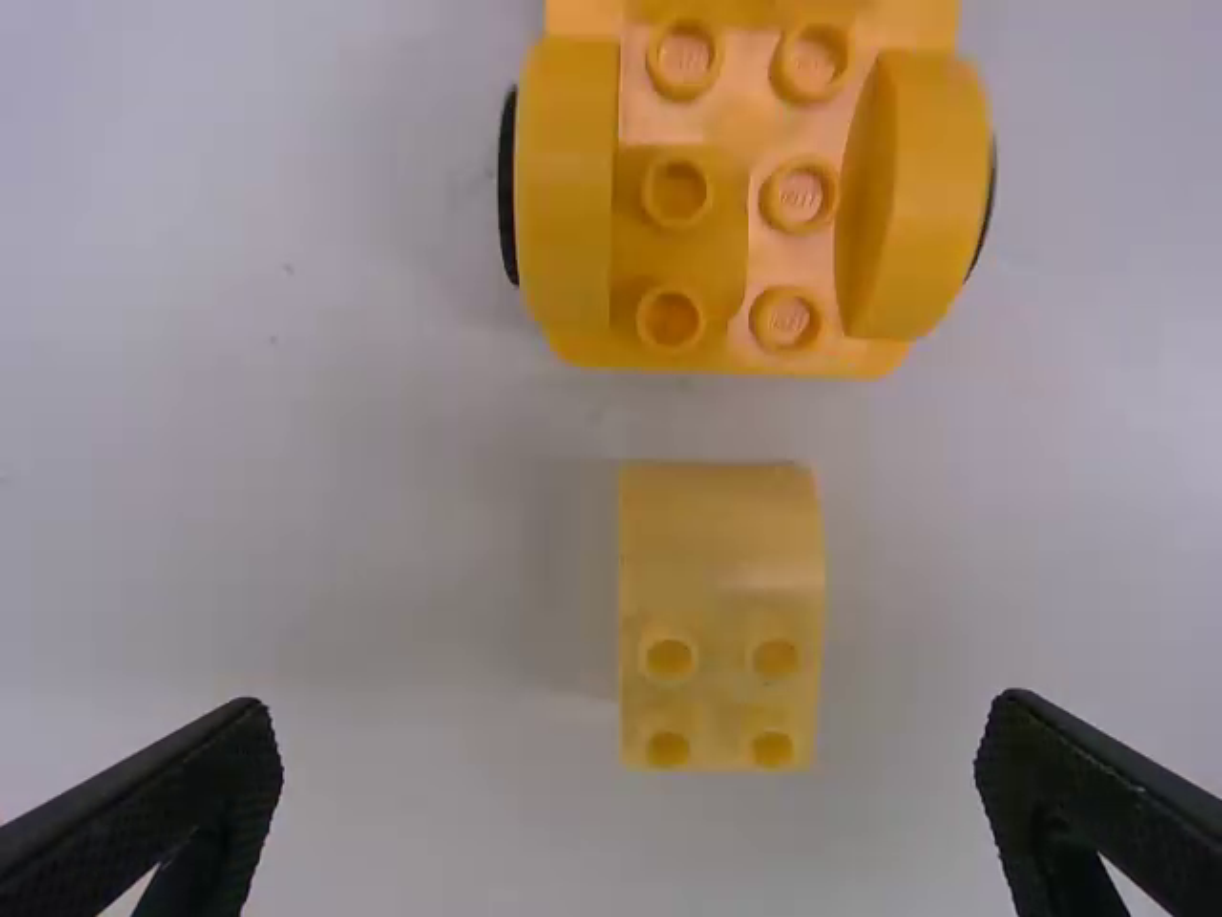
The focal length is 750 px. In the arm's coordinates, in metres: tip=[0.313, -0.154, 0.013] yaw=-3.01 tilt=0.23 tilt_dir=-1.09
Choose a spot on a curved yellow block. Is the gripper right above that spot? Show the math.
Curved yellow block: pixel (724, 612)
Going straight down, the gripper lands at: (640, 663)
Error right in the picture ≈ 0.013 m
Error up in the picture ≈ 0.007 m
Picture right, in the arm's axes = (cos(yaw), sin(yaw)) = (cos(-3.01), sin(-3.01)) = (-0.991, -0.131)
Picture up, in the arm's axes = (-sin(yaw), cos(yaw)) = (0.131, -0.991)
Move = error right × picture right + error up × picture up = 0.013 × (-0.991, -0.131) + 0.007 × (0.131, -0.991) = (-0.012, -0.009) m
Goal = tip + move = (0.313, -0.154) + (-0.012, -0.009) = (0.301, -0.163) m
Length of the move = √((-0.012)² + (-0.009)²) = 0.015 m
Lined up (within 0.02 m)? 0.015 < 0.02, so yes
